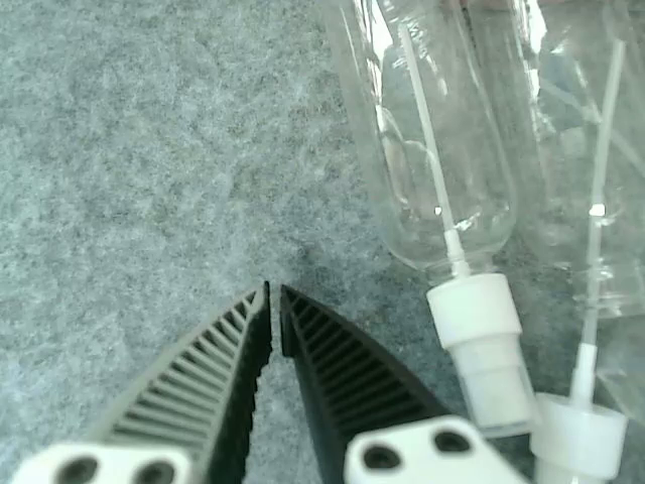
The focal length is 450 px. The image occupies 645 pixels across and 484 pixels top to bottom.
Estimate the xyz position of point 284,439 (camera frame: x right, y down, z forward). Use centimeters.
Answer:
(-1.3, 6.7, 16.2)

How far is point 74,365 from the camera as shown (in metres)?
0.166

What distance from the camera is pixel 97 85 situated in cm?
17.8

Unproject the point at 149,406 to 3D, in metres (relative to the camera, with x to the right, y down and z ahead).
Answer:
(-0.035, 0.031, 0.091)

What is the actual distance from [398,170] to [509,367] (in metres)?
0.071

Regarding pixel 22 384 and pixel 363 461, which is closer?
pixel 363 461

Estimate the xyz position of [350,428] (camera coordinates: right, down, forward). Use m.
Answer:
(0.005, 0.033, 0.085)

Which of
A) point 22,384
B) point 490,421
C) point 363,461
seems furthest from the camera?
point 22,384

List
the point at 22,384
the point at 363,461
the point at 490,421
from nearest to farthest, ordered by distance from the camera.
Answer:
the point at 363,461 < the point at 490,421 < the point at 22,384

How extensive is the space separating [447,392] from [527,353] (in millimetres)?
29

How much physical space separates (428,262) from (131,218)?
10.9 centimetres

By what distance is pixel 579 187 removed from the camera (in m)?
0.145

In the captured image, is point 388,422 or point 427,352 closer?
point 388,422

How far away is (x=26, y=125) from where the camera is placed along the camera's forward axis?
17.6 centimetres

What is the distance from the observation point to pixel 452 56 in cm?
15.5

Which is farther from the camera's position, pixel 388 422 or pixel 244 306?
pixel 244 306

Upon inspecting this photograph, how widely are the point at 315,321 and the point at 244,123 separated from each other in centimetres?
8.8

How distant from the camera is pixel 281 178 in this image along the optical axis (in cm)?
16.3

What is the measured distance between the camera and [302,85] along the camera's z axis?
16.6cm

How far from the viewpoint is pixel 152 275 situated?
0.167 meters

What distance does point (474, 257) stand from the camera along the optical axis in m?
0.142

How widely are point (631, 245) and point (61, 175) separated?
199 mm

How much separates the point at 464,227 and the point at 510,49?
6.6 centimetres
